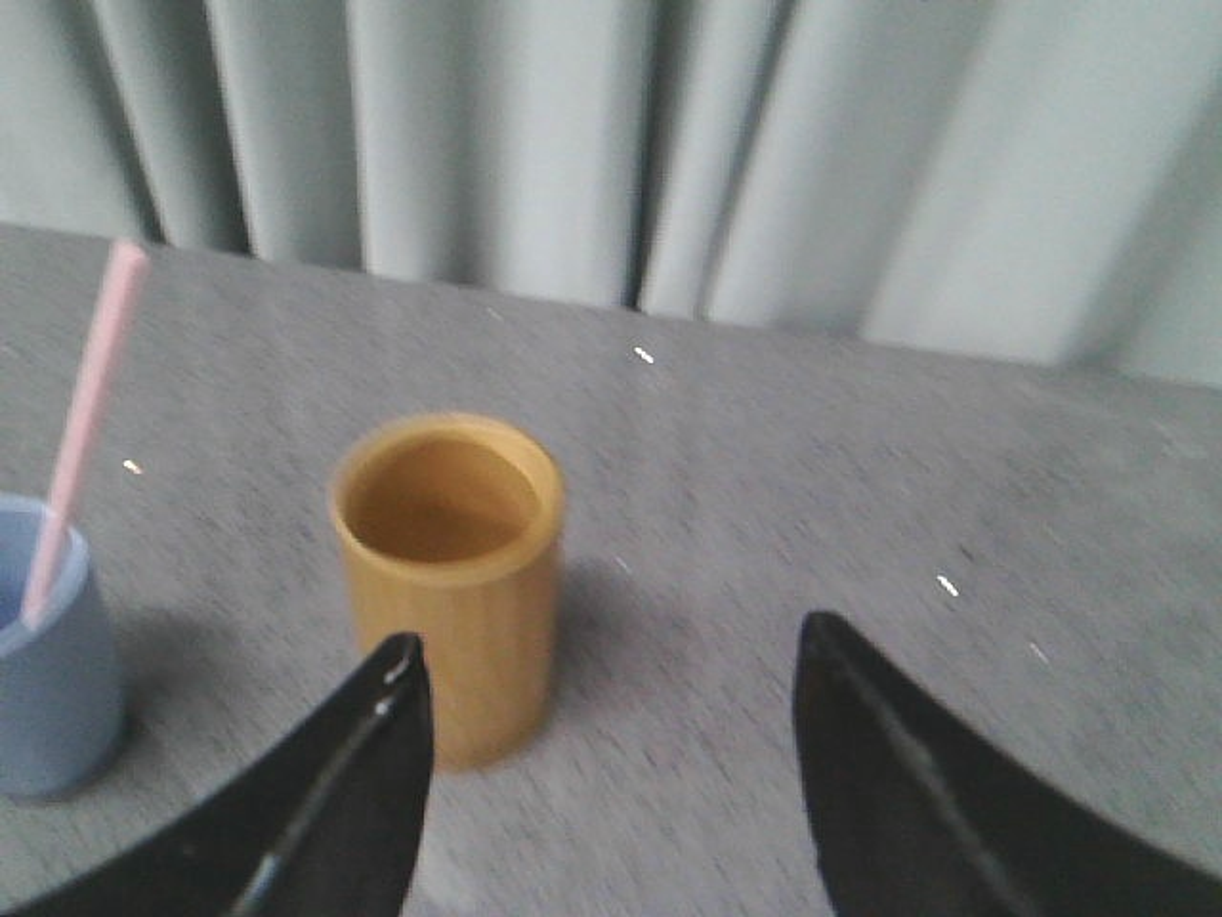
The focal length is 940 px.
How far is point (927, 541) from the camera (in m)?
0.503
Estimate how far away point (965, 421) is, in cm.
58.3
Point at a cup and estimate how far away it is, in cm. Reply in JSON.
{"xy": [48, 660], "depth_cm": 31.3}
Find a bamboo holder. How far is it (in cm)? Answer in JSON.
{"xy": [455, 583], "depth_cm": 29.8}
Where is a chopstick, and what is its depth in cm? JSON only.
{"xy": [86, 409], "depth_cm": 30.5}
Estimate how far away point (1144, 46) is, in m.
0.502
